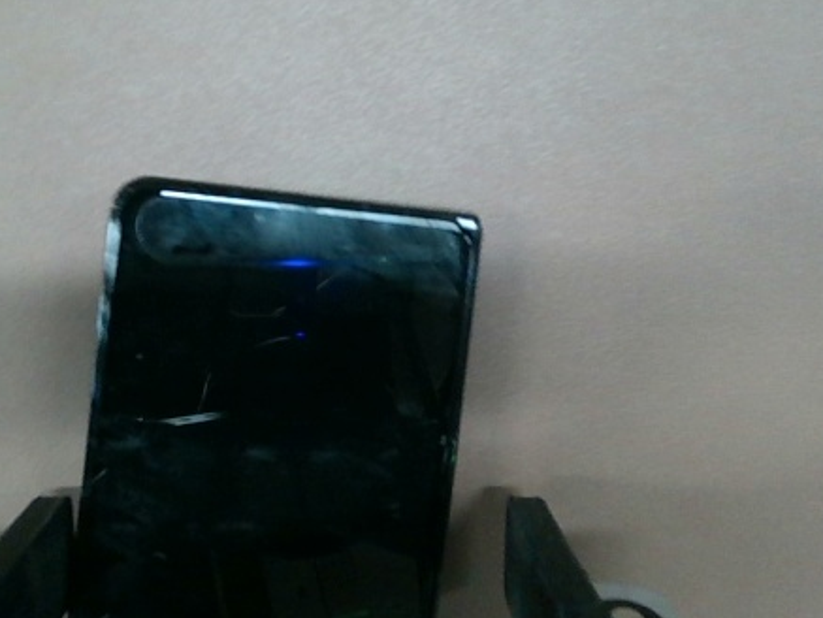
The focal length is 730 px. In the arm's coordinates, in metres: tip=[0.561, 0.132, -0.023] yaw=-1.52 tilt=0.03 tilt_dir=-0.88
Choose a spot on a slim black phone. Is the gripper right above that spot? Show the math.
Slim black phone: at (275, 436)
Going straight down, the gripper lands at: (291, 514)
Offset right in the image ~ -0.001 m
Offset up in the image ~ 0.027 m
Image right, in the arm's axes = (cos(yaw), sin(yaw)) = (cos(-1.52), sin(-1.52)) = (0.051, -0.999)
Image up, in the arm's axes = (-sin(yaw), cos(yaw)) = (0.999, 0.051)
Move = offset right * image right + offset up * image up = -0.001 * (0.051, -0.999) + 0.027 * (0.999, 0.051) = (0.027, 0.002) m
Goal = tip + move = (0.561, 0.132) + (0.027, 0.002) = (0.588, 0.134) m
Length of the move = sqrt(0.027**2 + 0.002**2) = 0.027 m
Lined up (within 0.02 m)? 0.027 >= 0.02, so no
